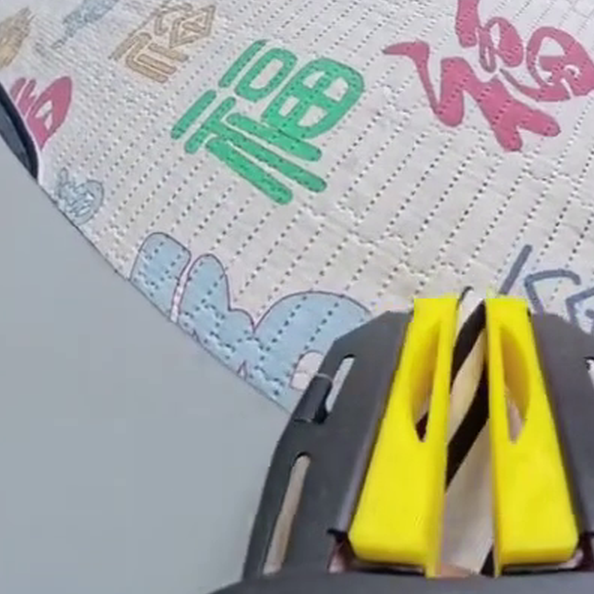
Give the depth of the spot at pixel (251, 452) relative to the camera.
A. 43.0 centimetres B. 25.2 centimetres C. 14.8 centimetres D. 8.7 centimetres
C.
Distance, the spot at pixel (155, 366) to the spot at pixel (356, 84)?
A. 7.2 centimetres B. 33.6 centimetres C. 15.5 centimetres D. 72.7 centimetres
C.
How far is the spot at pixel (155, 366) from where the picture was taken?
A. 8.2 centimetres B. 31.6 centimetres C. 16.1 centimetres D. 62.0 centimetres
C.
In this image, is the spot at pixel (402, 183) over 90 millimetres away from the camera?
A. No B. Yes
B.
